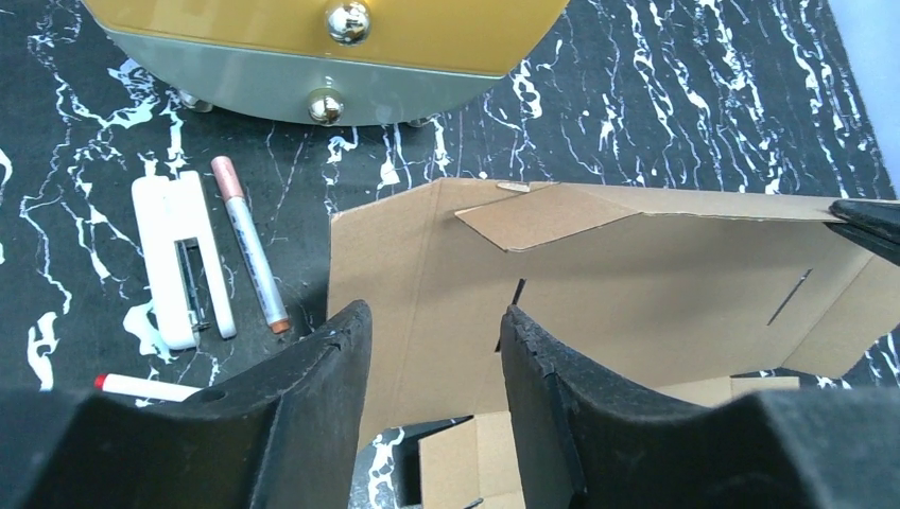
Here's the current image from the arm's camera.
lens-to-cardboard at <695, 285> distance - 312 mm.
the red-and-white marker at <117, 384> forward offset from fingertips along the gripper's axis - 27 mm.
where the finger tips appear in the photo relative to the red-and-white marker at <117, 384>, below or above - Above.
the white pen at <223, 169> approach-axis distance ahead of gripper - 155 mm.
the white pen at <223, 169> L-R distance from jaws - 141 mm to the left.
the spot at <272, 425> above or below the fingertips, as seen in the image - Below.
